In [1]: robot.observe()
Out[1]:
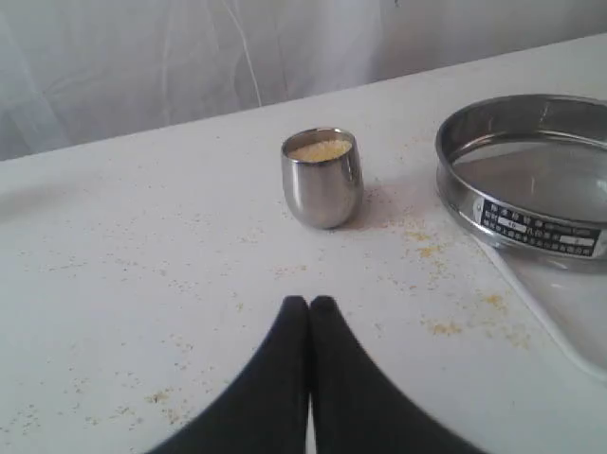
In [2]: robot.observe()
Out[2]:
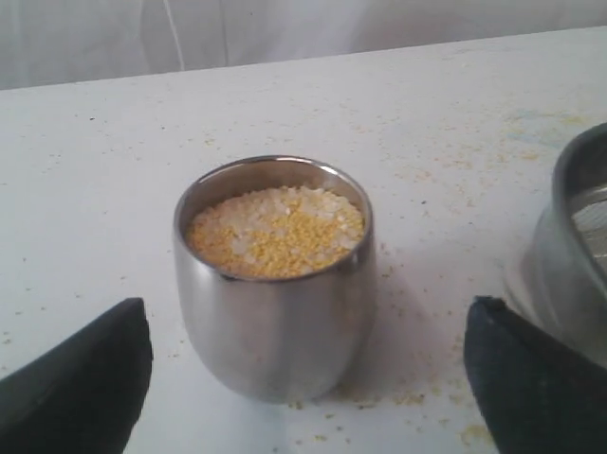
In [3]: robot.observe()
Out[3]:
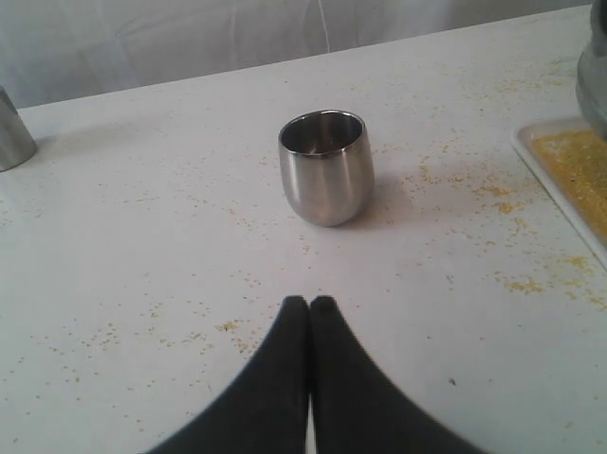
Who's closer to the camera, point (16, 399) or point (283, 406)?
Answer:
Point (283, 406).
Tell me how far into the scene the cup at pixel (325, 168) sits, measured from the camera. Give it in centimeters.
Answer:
Roughly 32.9 cm.
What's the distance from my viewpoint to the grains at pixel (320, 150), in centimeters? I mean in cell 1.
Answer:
Roughly 41.8 cm.
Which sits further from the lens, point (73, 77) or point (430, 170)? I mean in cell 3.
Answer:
Point (73, 77).
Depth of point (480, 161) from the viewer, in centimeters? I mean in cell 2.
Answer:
Roughly 31.9 cm.
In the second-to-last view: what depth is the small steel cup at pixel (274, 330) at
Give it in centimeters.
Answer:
Roughly 14.1 cm.
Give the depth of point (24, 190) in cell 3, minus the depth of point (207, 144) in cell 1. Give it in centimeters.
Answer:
-11.3 cm.
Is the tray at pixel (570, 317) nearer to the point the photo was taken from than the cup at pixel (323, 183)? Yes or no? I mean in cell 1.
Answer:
Yes.
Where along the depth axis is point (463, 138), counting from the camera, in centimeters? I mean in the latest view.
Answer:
Roughly 44.9 cm.
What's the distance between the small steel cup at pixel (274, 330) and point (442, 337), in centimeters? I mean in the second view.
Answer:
Roughly 9.8 cm.
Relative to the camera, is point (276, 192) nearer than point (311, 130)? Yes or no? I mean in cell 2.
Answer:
Yes.
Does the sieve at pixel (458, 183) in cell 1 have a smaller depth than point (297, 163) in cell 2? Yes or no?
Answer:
No.
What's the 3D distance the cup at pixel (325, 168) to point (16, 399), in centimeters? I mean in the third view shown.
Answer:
Roughly 24.4 cm.
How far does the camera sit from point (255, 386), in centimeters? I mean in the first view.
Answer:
Roughly 7.7 cm.
